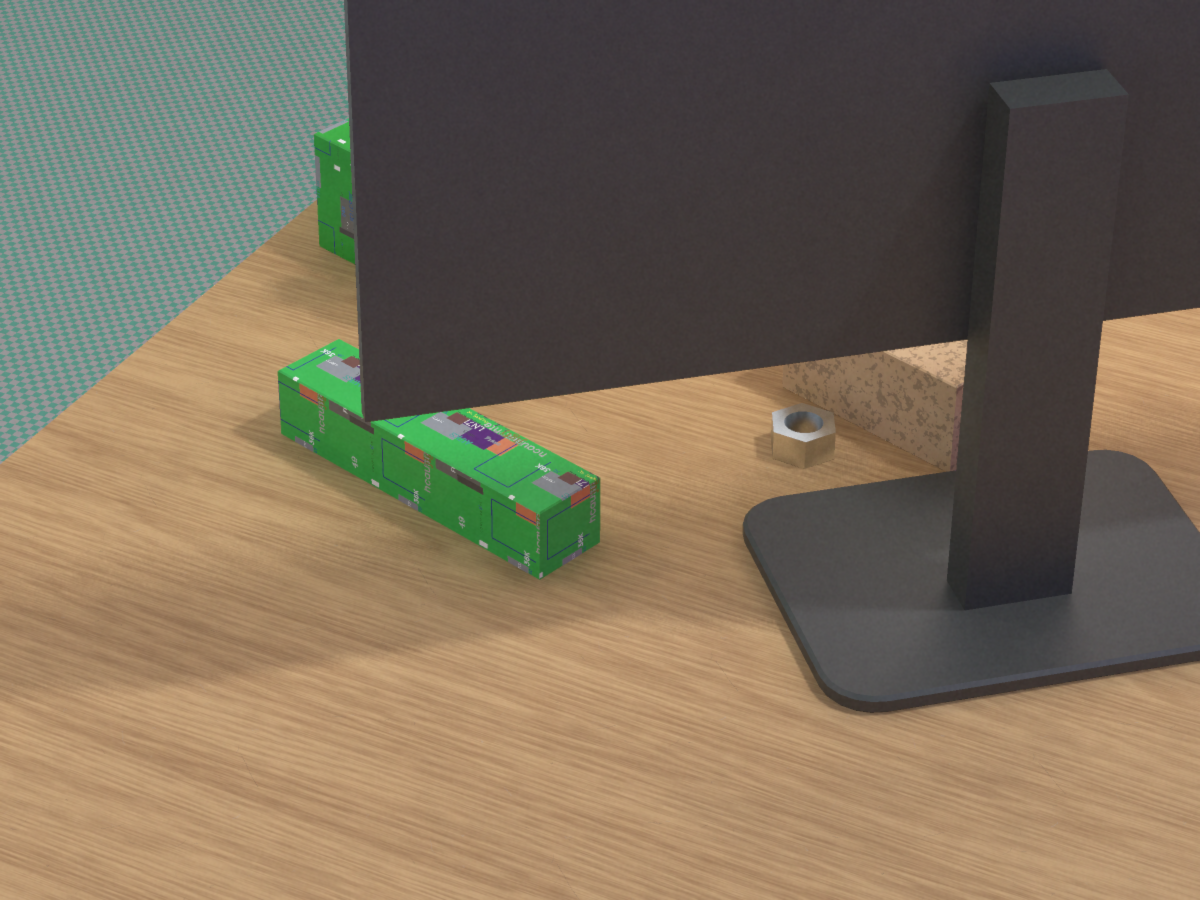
From where this photo was taken, how far away is pixel (559, 763)? Reply in plain English. -> I'd say 4.6 feet.
From where this photo was taken, how far away is the nut at (803, 435)? Reply in plain English. -> I'd say 5.2 feet.
From where this photo was taken, how far away is pixel (68, 287)? Reply in plain English. -> I'd say 11.2 feet.
From where this photo was taken, how far away is pixel (654, 140)? Reply in plain English. -> I'd say 4.4 feet.
From where this photo was taken, how far away is the box at (446, 465)? Reply in plain English. -> I'd say 5.0 feet.
From where this photo was taken, how far away is pixel (315, 229)? Reply in plain English. -> I'd say 5.9 feet.
